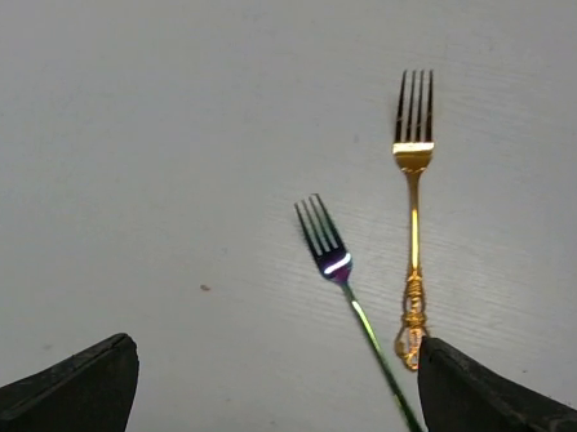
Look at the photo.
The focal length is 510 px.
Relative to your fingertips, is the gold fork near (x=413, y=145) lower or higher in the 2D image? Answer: higher
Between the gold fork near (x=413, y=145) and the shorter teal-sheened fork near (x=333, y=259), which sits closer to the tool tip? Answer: shorter teal-sheened fork
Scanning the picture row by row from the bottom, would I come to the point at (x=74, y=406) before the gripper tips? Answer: yes
